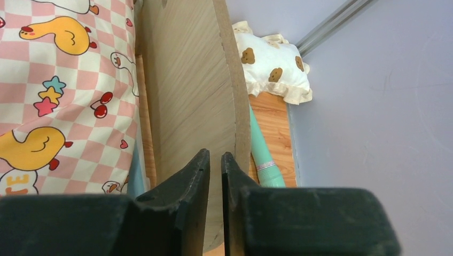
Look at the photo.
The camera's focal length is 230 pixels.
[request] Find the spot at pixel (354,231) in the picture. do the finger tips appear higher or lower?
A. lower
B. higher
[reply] B.
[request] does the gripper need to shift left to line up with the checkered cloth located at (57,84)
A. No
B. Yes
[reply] B.
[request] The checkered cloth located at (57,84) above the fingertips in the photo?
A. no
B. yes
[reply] B.
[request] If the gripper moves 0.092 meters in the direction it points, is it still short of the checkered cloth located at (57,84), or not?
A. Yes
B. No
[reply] B.
